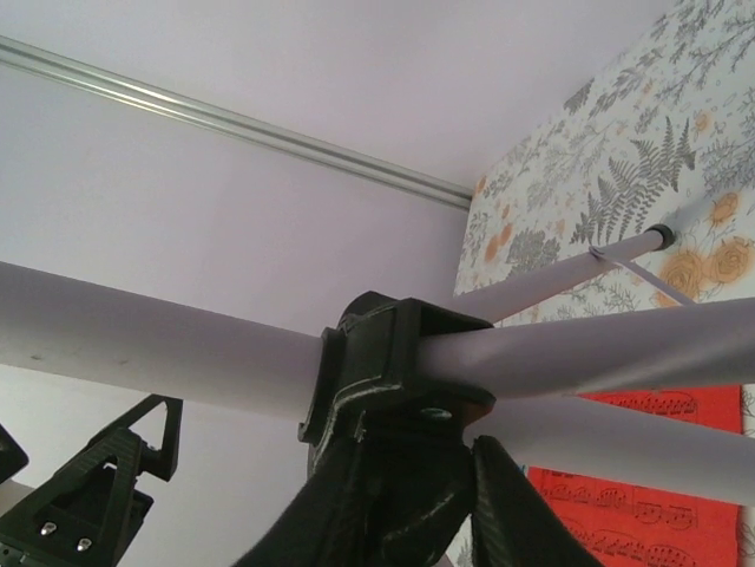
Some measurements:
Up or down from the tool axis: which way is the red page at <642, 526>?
Move down.

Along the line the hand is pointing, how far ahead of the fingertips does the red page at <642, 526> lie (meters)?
That'd be 0.160 meters.

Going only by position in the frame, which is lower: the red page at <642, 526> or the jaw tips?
The red page at <642, 526> is lower in the frame.

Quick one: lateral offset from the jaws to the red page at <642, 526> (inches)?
Maybe 5.6 inches to the right.

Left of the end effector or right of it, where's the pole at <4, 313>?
Confirmed: left.

